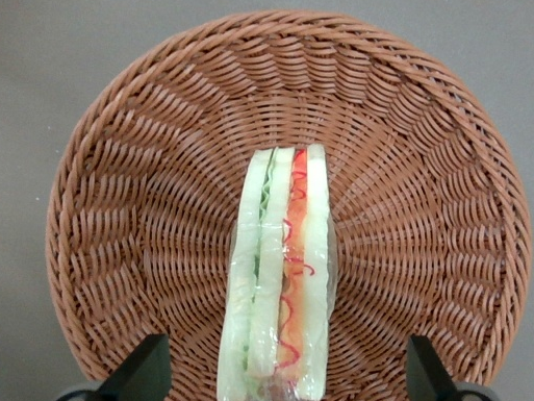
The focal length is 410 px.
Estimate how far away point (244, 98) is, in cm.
27.3
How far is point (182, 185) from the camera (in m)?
0.281
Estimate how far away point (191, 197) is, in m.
0.281
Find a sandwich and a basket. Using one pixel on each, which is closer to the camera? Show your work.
Sandwich: at (282, 270), depth ≈ 20.1 cm
Basket: at (433, 166), depth ≈ 27.1 cm
Depths: 20.1 < 27.1
Answer: sandwich
